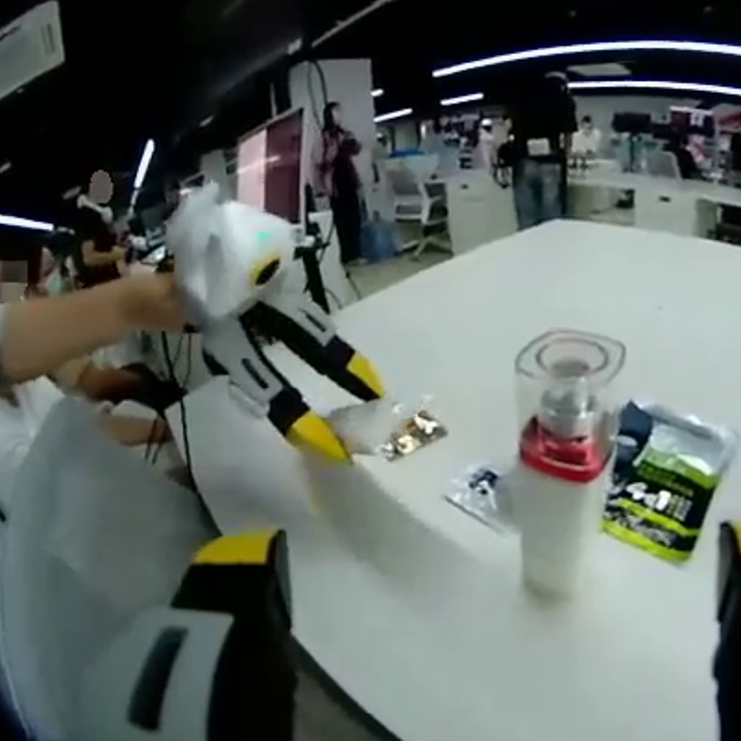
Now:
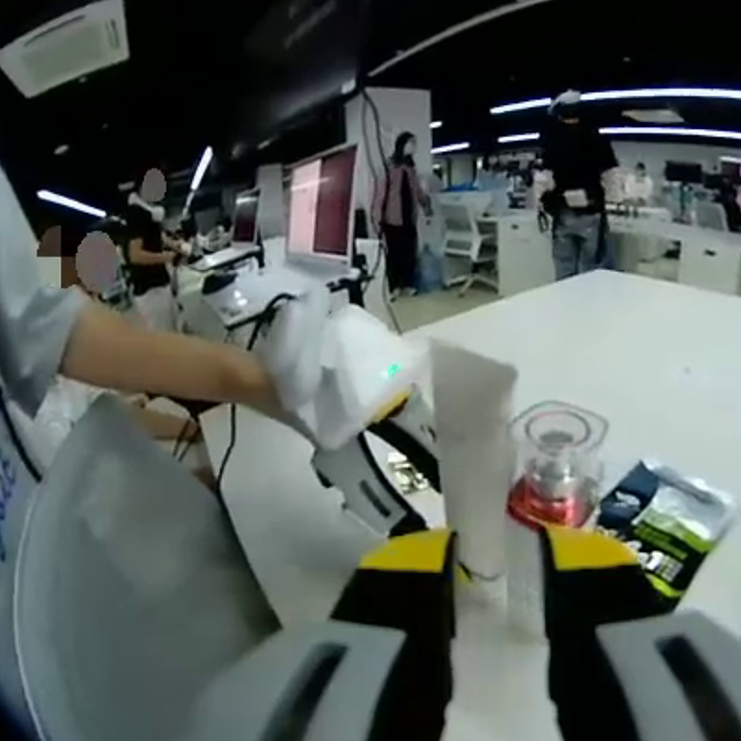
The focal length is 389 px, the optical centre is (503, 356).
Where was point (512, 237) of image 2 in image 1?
[462, 197]
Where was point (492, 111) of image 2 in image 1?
[434, 75]
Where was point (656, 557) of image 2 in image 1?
[664, 496]
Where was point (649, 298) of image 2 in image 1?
[611, 243]
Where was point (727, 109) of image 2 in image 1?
[676, 61]
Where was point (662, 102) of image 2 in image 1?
[609, 56]
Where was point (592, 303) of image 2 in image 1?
[554, 252]
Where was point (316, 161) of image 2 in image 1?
[262, 133]
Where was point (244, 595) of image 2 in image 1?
hidden
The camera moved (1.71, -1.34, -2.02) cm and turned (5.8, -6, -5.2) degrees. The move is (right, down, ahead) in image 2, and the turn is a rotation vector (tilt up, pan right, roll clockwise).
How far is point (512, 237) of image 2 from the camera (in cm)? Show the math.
Match in image 1: (462, 197)
Lens distortion: too large to triangulate
Depth by eye ≈ 304.5 cm
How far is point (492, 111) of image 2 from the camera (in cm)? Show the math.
Match in image 1: (434, 75)
Lens distortion: too large to triangulate
Depth by eye ≈ 453.3 cm
